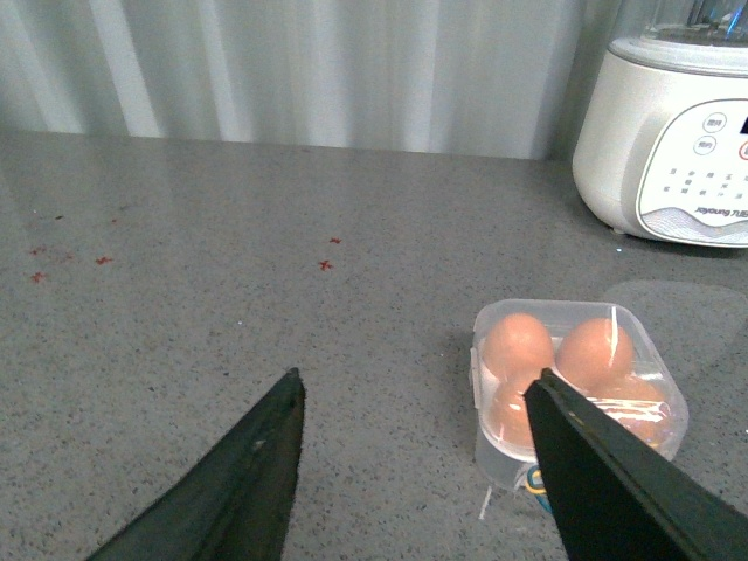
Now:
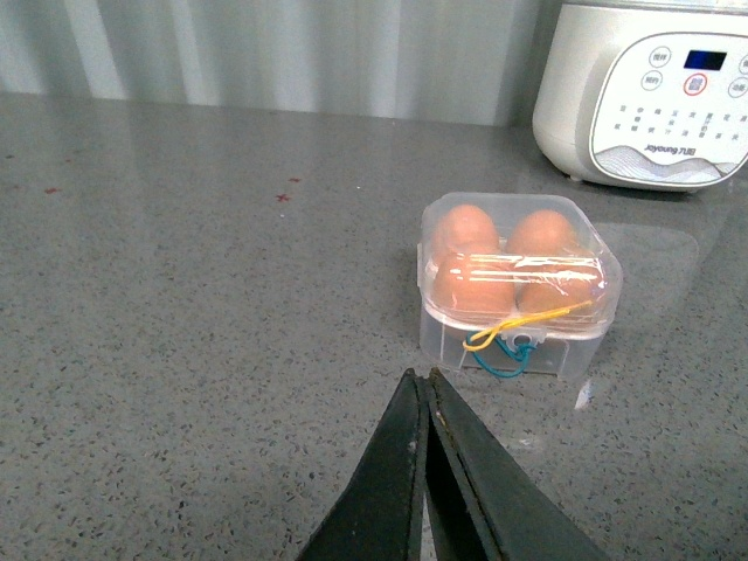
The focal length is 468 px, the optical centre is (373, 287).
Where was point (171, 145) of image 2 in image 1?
[210, 197]
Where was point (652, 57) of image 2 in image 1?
[706, 123]
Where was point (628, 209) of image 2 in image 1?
[675, 270]
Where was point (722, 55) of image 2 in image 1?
out of view
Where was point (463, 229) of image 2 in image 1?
[519, 343]
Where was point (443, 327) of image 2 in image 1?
[501, 456]
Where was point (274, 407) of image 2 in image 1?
[339, 538]
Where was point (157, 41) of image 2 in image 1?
[192, 81]
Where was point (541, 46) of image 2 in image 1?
[580, 80]
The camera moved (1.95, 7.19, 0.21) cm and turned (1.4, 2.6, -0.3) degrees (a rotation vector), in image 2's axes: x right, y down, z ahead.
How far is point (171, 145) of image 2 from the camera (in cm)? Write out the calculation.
Match in image 1: (210, 197)
Lens distortion: small
Corrected for the turn = (210, 197) rotated by (-1.4, -2.6, 0.3) degrees = (187, 206)
Shift in y = 206 − 145 = 61 px
Pixels from centre = 206 − 287 = -81 px
Depth = (focal length × move down − pixels from centre × move ahead) ÷ shift = (468 × 7.19 − (-81) × 0.21) ÷ 61 = (3364.92 − (-17.01)) ÷ 61 = 3381.93 ÷ 61 = 55.4 cm
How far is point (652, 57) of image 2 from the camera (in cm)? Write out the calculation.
Match in image 1: (706, 123)
Lens distortion: small
Corrected for the turn = (706, 123) rotated by (-1.4, -2.6, 0.3) degrees = (673, 142)
Shift in y = 142 − 57 = 85 px
Pixels from centre = 142 − 287 = -145 px
Depth = (focal length × move down − pixels from centre × move ahead) ÷ shift = (468 × 7.19 − (-145) × 0.21) ÷ 85 = (3364.92 − (-30.45)) ÷ 85 = 3395.37 ÷ 85 = 39.9 cm
